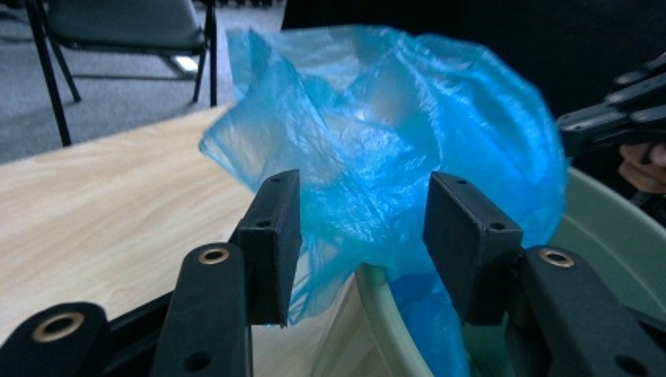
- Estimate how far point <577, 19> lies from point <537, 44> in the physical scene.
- 108 mm
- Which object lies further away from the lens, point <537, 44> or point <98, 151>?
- point <537, 44>
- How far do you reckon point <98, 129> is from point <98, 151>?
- 1020 mm
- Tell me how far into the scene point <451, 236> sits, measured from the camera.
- 89 mm
